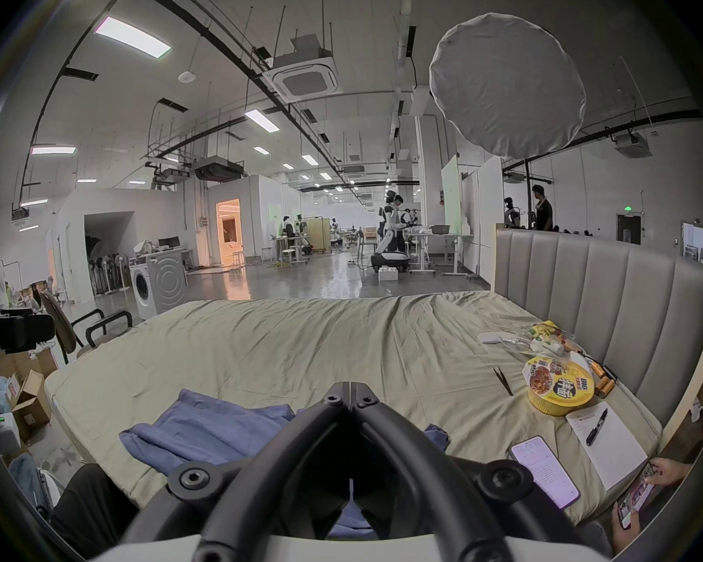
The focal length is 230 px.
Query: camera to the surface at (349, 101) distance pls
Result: Approximately 561.8cm.
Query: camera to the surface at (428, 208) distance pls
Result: Approximately 555.9cm.
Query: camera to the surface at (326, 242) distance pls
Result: Approximately 725.9cm.
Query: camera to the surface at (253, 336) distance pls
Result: Approximately 77.3cm.
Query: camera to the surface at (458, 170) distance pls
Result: Approximately 337.0cm.
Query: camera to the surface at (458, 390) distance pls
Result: Approximately 44.2cm.
